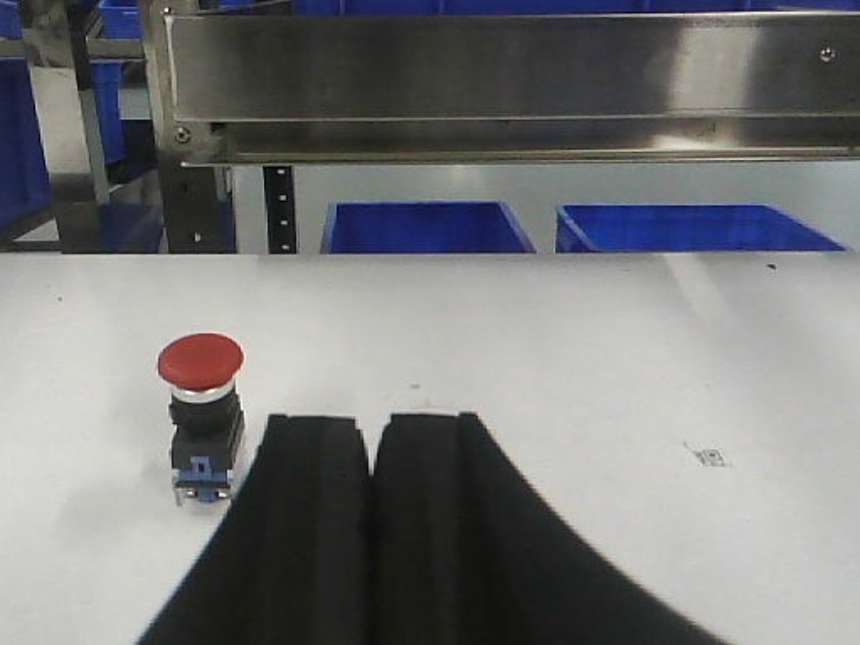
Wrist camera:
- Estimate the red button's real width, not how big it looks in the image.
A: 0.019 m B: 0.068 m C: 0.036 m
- C: 0.036 m
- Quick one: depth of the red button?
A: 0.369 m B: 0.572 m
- A: 0.369 m
